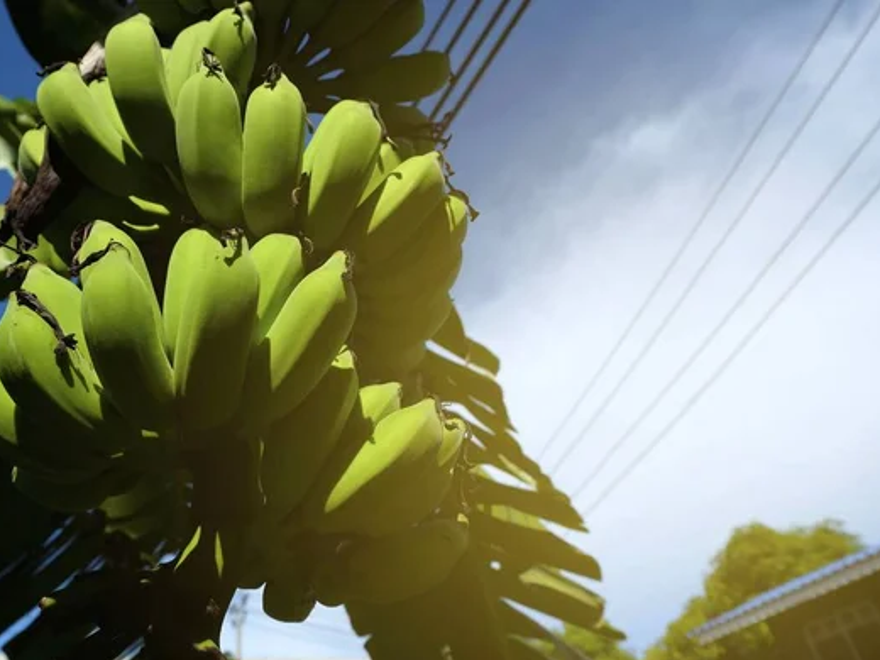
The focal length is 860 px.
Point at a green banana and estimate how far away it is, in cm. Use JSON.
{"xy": [210, 325], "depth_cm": 45.8}
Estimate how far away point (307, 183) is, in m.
0.576
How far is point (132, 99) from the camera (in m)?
0.585
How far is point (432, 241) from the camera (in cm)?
62.1
